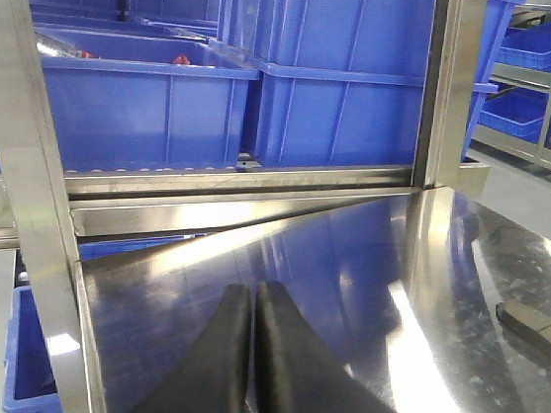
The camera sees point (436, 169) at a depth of 83.3 centimetres.
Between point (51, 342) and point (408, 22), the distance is 71.3 centimetres.
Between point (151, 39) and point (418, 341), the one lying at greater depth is point (151, 39).
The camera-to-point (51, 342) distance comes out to 63.8 centimetres.
